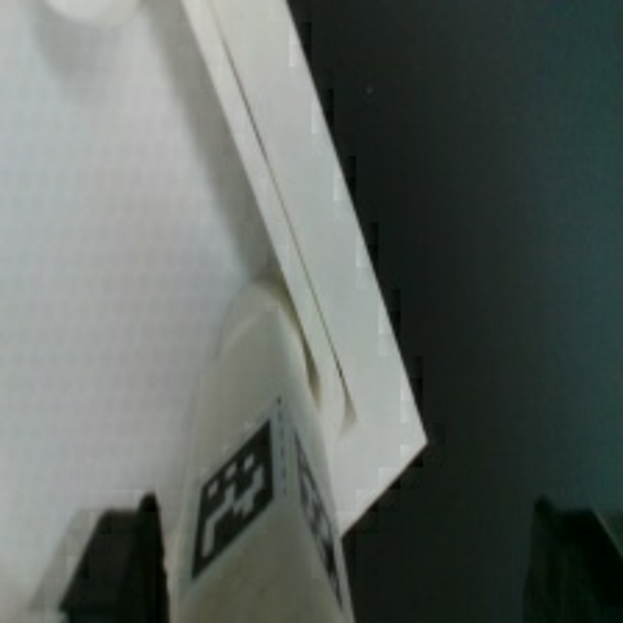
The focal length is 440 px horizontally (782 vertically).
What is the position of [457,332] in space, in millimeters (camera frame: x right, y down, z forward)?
(63, 6, 195)

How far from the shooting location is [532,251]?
19.4 cm

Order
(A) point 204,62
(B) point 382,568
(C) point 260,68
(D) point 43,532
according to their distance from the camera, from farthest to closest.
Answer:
(B) point 382,568 > (D) point 43,532 > (A) point 204,62 > (C) point 260,68

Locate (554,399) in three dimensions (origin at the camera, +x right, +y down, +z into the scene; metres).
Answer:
(0.112, 0.024, 0.206)

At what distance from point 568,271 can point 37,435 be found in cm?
22.9

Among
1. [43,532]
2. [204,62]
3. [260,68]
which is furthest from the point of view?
[43,532]

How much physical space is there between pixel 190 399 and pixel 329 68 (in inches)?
3.70

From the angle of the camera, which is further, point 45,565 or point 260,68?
point 45,565

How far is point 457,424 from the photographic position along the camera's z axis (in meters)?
0.202

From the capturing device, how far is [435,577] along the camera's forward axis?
0.213m

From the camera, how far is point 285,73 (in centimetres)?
14.3

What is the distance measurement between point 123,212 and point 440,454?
0.484 ft

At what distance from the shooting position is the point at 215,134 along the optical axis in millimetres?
167

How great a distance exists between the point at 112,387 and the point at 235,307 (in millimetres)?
53

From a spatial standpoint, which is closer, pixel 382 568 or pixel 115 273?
pixel 115 273

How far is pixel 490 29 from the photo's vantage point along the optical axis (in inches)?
6.97

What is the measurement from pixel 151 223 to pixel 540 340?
0.560 feet

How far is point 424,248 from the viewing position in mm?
187

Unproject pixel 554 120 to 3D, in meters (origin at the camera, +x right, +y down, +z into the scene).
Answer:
(0.101, -0.044, 0.186)

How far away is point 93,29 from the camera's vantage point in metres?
0.156

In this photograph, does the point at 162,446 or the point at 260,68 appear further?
the point at 162,446

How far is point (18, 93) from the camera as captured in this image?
157 millimetres

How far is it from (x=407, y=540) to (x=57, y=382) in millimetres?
156
